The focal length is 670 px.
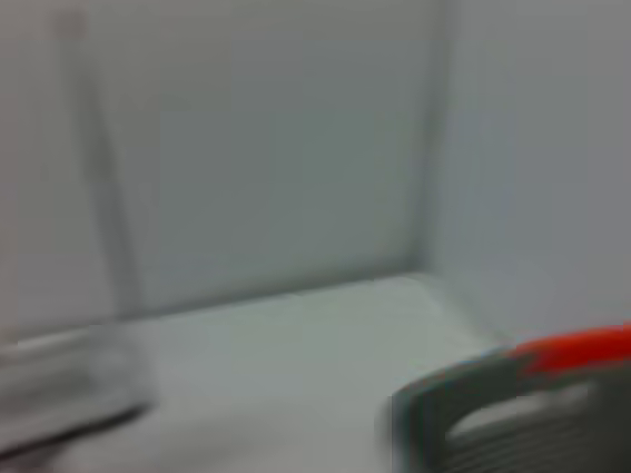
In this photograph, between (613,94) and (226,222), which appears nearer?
(613,94)

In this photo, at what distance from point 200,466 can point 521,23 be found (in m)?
0.464

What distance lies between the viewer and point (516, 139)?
0.606 metres

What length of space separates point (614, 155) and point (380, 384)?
0.310 meters

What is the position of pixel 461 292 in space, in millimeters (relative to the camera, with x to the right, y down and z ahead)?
(161, 61, 745)

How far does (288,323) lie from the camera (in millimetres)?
753

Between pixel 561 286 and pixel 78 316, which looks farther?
pixel 78 316

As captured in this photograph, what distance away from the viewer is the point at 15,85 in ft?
1.874

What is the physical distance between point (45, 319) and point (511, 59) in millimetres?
524

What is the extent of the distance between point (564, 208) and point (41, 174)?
46.3cm

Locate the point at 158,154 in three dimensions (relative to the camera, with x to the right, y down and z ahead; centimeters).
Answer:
(-15.2, -8.0, 65.2)

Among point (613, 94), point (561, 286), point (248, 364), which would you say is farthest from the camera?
point (248, 364)

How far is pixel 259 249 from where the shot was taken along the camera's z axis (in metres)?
0.757

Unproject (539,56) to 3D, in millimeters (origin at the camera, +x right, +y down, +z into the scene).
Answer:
(184, -148, 561)

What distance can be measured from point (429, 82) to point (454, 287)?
227mm

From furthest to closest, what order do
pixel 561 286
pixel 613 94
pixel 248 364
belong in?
pixel 248 364 → pixel 561 286 → pixel 613 94

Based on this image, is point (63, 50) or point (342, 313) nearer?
point (63, 50)

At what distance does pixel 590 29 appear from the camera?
1.675 feet

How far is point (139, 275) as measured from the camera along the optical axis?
28.21 inches

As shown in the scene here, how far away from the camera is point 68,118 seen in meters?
0.603

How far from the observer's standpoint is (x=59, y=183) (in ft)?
2.072

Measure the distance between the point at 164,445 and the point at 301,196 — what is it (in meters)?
0.295

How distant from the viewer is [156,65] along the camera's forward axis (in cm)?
60.6
